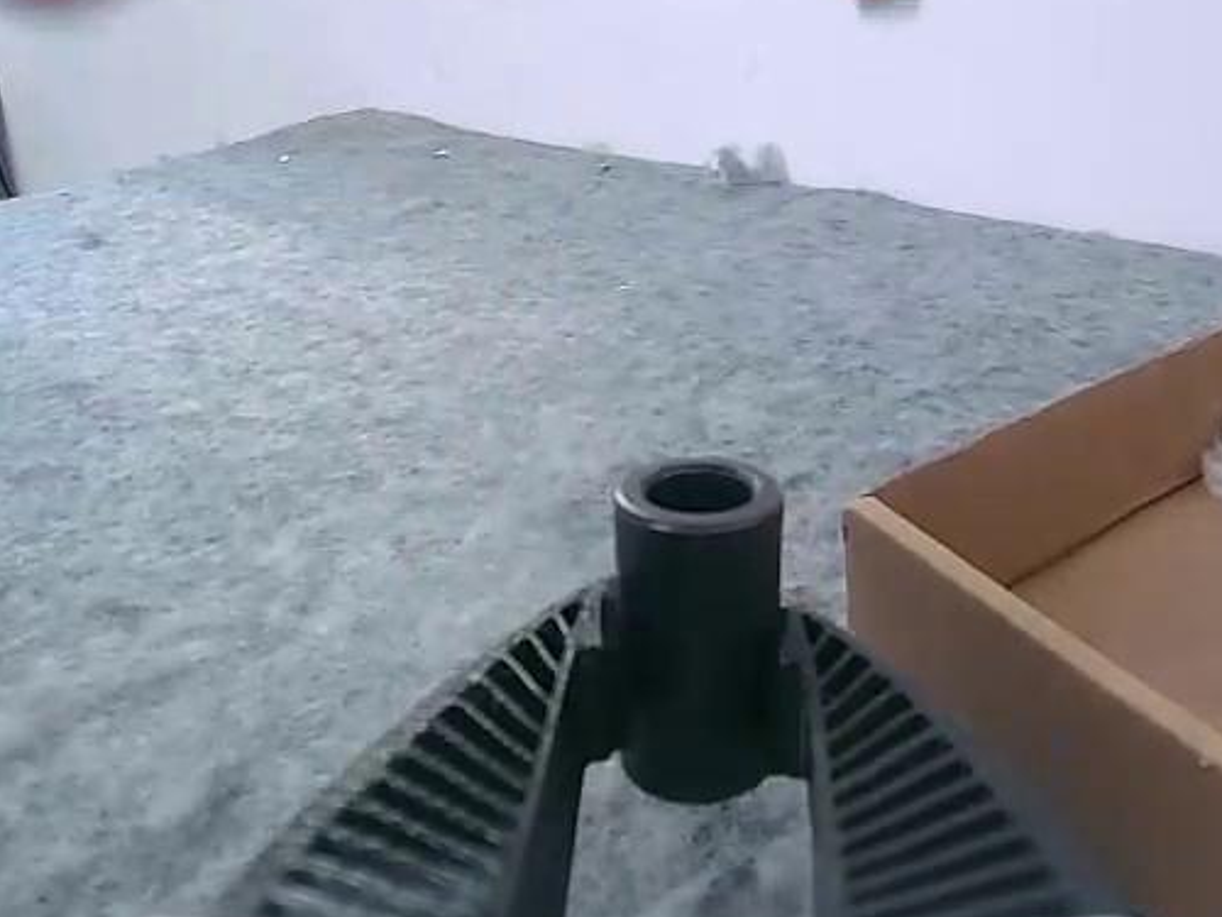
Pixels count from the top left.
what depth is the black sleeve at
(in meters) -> 0.107
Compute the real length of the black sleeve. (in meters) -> 0.037
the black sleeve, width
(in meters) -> 0.018
